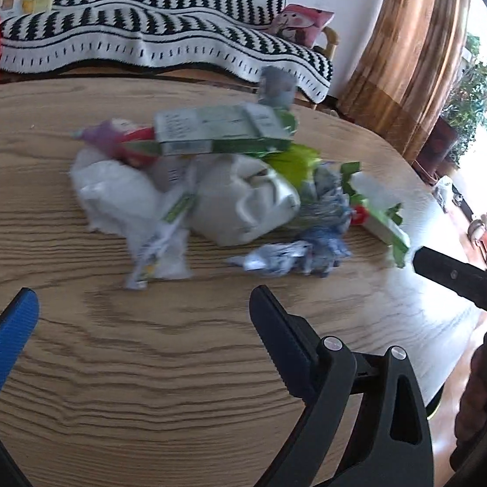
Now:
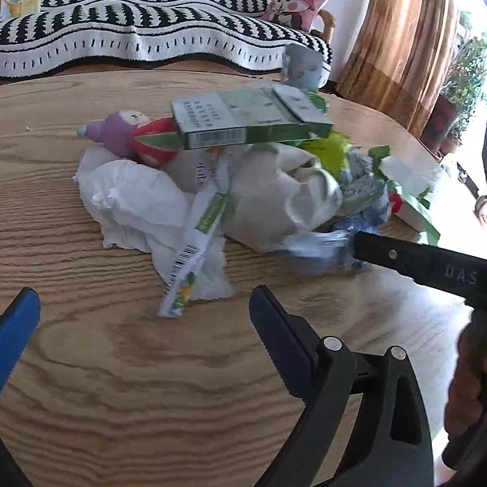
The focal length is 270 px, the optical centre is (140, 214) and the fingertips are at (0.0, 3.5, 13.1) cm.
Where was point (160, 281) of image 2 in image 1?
[131, 261]
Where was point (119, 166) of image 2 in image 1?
[106, 165]
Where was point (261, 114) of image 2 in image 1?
[228, 129]
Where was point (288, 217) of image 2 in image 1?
[240, 216]
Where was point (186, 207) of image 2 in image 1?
[157, 203]
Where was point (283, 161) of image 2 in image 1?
[241, 170]
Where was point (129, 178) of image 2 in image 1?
[113, 176]
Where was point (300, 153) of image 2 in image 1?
[256, 164]
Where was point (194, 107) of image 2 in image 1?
[173, 120]
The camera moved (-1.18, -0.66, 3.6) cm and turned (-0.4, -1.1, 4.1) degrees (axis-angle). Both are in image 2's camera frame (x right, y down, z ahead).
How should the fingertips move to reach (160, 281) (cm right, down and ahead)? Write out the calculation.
In image 1: (131, 261)
Lens distortion: small
Without the rotation = (131, 261) rotated by (0.4, 1.1, -4.1) degrees = (140, 259)
Disparity in y = 259 - 281 = -22 px
Pixels from centre = 259 - 214 = 45 px
Depth = (focal length · move down - pixels from centre · move ahead) / disparity = (270 · (-0.66) - 45 · 3.6) / (-22) = (-178.2 - 162) / (-22) = -340.2 / (-22) = 15.5 cm
Right of the camera = (x - centre x) · depth / focal length = (160 - 140) · 15.5 / 270 = 1.1 cm
Down from the camera = (y - centre y) · depth / focal length = (281 - 214) · 15.5 / 270 = 3.8 cm
From the fingertips = (right, down, depth) - fingertips = (1.1, 3.8, 15.5) - (0.0, 3.5, 13.1) = (1.1, 0.3, 2.4) cm
Is that point where the fingertips would close? no
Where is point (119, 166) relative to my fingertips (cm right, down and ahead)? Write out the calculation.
In image 1: (106, 165)
Lens distortion: too large to triangulate
Depth by eye ≈ 16.2 cm
Right of the camera = (x - centre x) · depth / focal length = (119 - 140) · 16.2 / 270 = -1.3 cm
Down from the camera = (y - centre y) · depth / focal length = (166 - 214) · 16.2 / 270 = -2.9 cm
From the fingertips = (right, down, depth) - fingertips = (-1.3, -2.9, 16.2) - (0.0, 3.5, 13.1) = (-1.3, -6.4, 3.1) cm
Is that point where the fingertips would close? no
